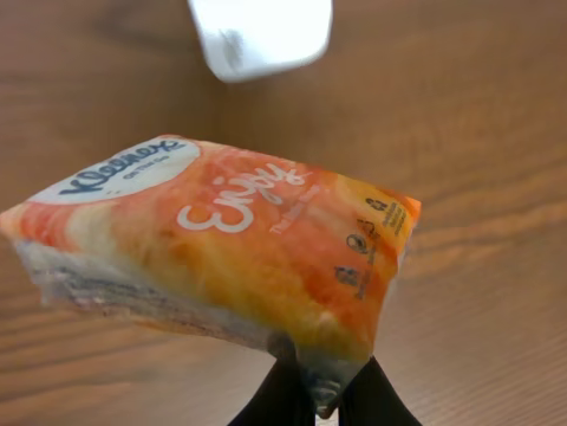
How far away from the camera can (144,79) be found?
285 millimetres

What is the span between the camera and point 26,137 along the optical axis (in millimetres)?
274

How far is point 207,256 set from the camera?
86mm

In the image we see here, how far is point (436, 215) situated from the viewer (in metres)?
0.284

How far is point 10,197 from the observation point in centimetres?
26.7

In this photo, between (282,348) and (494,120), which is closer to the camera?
(282,348)

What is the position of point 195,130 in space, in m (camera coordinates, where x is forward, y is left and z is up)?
(0.282, 0.062, 0.059)

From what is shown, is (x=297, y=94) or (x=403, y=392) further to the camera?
(x=297, y=94)

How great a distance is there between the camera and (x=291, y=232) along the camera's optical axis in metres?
0.090

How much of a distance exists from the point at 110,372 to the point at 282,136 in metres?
0.194

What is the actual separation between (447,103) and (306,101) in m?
0.115

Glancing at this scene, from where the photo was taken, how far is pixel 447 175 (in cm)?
28.9

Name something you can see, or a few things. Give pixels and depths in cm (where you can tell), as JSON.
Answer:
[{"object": "scanner", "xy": [261, 34], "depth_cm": 24.9}, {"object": "tissue pack", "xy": [226, 238]}]

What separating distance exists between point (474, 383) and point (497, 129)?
0.654ft

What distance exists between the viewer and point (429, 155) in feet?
0.954

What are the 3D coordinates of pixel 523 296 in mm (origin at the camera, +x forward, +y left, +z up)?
(278, -186, -65)

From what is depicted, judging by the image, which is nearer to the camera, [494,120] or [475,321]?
[475,321]
